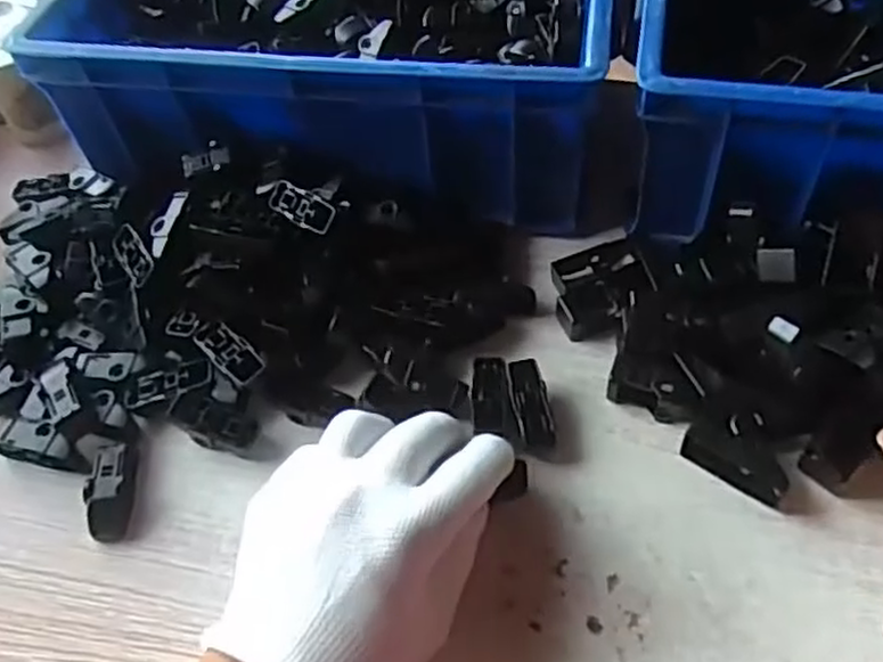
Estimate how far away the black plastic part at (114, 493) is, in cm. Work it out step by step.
Endpoints: (116, 444), (106, 543)
Actual size ≈ 4.9 cm
Apparent size = √((116 − 106)² + (543 − 444)²) = 100 px
Focal length ≈ 810 px
Depth = focal length × actual size ÷ apparent size = 810 × 4.9 ÷ 100 = 39.7 cm
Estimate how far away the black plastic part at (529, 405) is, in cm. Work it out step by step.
Endpoints: (521, 359), (543, 453)
Actual size ≈ 5.0 cm
Apparent size = √((543 − 521)² + (453 − 359)²) = 97 px
Depth = focal length × actual size ÷ apparent size = 810 × 5.0 ÷ 97 = 41.8 cm
